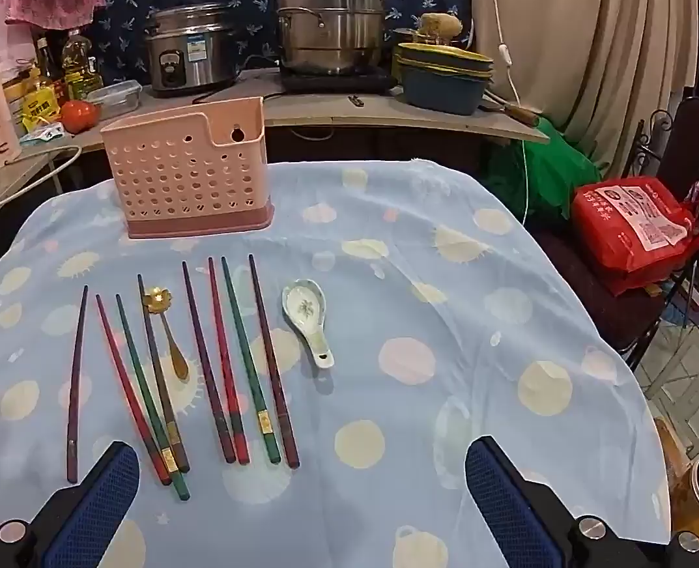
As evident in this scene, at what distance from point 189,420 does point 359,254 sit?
0.234 m

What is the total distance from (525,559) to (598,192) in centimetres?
112.2

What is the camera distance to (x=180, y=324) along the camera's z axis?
0.343 meters

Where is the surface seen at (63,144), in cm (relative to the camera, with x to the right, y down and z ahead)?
(-58.1, -31.6, 65.5)

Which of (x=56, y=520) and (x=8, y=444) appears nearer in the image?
(x=56, y=520)

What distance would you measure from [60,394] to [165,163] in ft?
0.879

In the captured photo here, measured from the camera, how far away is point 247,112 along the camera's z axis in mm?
435

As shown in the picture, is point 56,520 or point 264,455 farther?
point 264,455

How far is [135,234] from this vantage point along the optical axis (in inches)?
18.05

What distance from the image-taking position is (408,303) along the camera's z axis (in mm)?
361

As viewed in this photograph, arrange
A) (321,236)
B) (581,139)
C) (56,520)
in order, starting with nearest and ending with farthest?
1. (56,520)
2. (321,236)
3. (581,139)

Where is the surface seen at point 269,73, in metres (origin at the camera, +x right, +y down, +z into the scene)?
(-0.237, -0.687, 1.164)

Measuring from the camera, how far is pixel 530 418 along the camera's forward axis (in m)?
0.273

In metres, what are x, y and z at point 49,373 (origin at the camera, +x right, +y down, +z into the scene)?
(-0.271, 0.074, 0.286)

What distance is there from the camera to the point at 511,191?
3.235 feet

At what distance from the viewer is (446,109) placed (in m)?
0.841

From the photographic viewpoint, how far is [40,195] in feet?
2.206

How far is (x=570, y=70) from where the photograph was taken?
3.433 feet

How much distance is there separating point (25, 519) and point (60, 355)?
16.6 cm

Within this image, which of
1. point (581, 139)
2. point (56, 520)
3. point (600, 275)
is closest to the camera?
point (56, 520)

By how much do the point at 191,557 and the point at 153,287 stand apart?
0.862ft

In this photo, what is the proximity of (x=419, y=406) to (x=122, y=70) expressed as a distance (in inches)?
57.95
